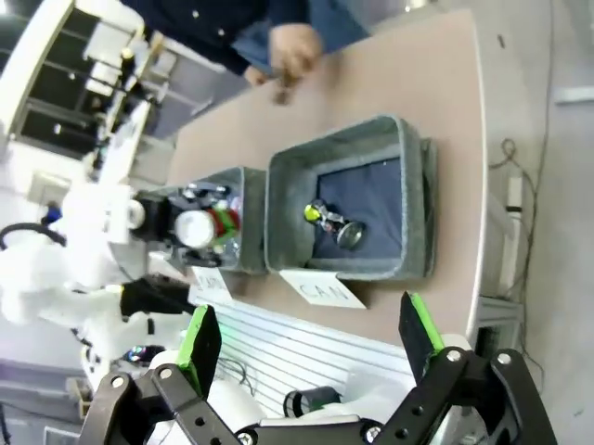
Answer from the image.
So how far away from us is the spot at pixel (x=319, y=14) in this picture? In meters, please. 0.831
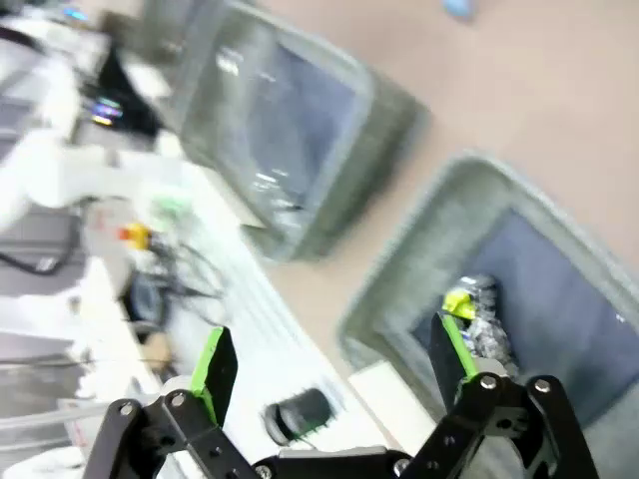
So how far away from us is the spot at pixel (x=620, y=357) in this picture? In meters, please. 0.226
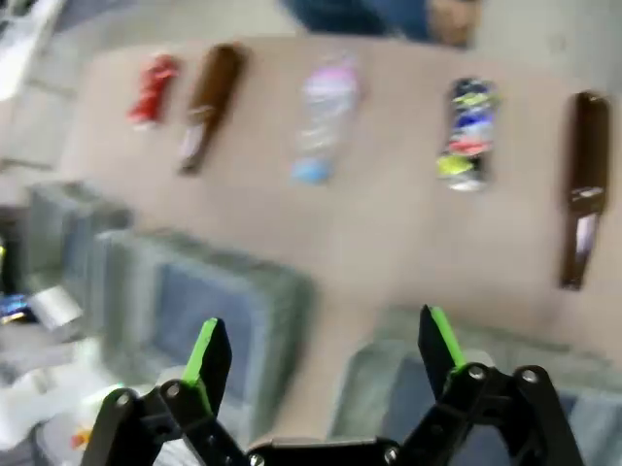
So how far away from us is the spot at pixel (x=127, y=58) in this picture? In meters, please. 0.570
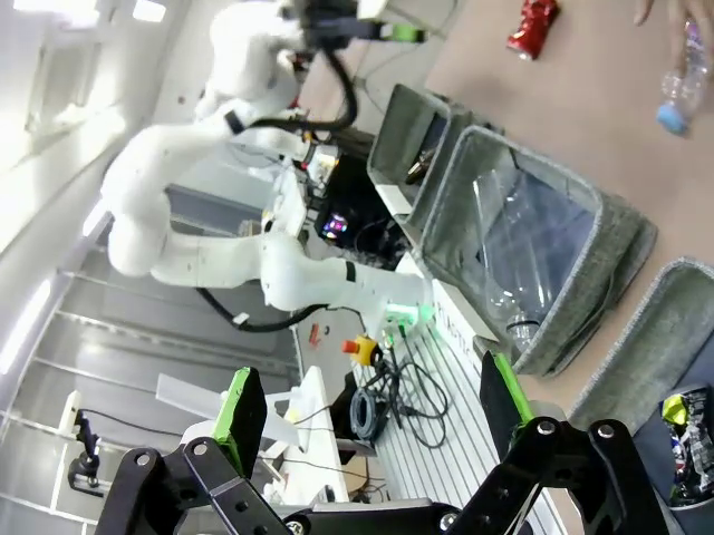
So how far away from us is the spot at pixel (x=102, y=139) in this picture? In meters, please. 3.413
